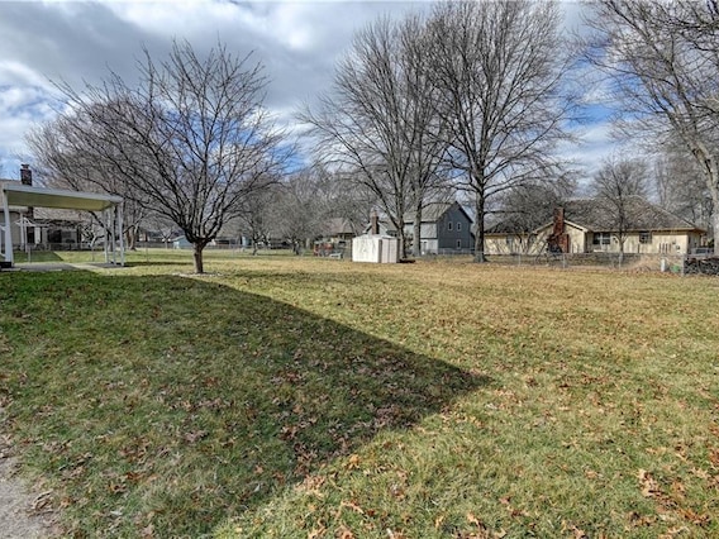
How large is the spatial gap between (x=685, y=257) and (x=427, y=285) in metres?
12.2

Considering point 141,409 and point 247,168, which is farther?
point 247,168

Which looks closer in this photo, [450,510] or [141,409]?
[450,510]

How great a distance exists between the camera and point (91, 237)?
31609 mm

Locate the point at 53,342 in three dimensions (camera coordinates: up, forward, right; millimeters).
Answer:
(-991, 5382, -4169)

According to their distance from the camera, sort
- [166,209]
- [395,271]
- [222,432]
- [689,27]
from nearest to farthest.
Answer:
1. [222,432]
2. [689,27]
3. [166,209]
4. [395,271]

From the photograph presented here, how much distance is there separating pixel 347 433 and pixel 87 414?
252 centimetres

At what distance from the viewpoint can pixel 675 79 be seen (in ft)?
54.3

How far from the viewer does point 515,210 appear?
27.5m

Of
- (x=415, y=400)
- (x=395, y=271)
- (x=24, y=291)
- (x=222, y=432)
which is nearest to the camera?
(x=222, y=432)

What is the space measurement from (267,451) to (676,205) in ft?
181

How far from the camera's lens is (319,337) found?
20.3 ft

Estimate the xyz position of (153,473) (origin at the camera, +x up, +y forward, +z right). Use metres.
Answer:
(-1.57, 3.05, -1.58)

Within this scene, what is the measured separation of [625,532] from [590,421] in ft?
5.04

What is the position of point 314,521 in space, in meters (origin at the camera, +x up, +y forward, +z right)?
(-1.65, 2.60, -0.29)

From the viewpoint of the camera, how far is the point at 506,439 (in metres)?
3.61

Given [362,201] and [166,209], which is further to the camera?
[362,201]

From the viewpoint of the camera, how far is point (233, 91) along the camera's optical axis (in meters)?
11.7

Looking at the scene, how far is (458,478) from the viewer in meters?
3.04

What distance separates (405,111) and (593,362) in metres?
22.6

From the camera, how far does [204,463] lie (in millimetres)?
3164

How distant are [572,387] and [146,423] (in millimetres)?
4650

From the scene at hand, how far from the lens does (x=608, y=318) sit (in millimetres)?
8090
